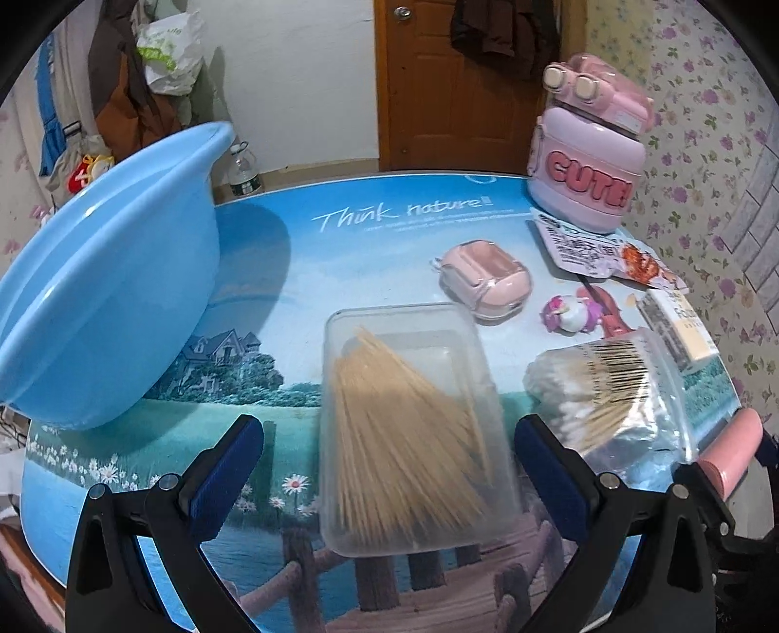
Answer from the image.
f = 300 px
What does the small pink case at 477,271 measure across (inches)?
1.8
